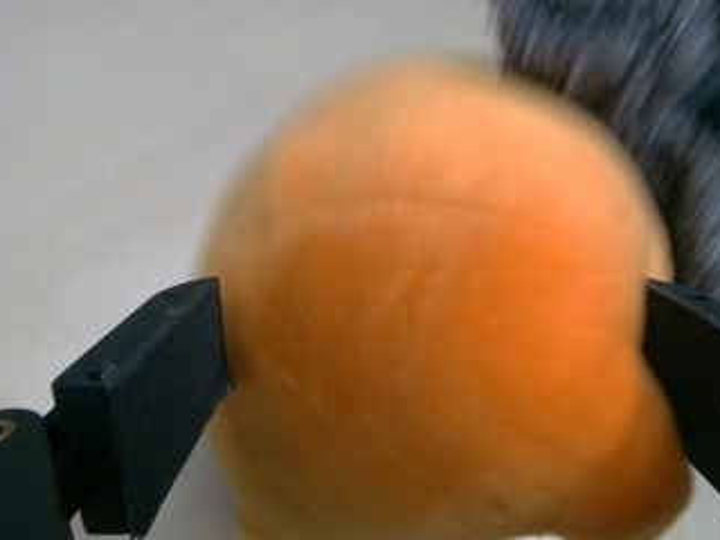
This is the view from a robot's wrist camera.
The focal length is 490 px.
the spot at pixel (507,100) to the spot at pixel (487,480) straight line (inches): 3
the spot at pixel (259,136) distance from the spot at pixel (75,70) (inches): 4
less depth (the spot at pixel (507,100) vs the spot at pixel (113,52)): spot at pixel (507,100)
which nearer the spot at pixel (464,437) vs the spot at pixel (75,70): spot at pixel (464,437)
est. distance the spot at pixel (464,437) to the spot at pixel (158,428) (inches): 2
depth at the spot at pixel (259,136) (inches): 10
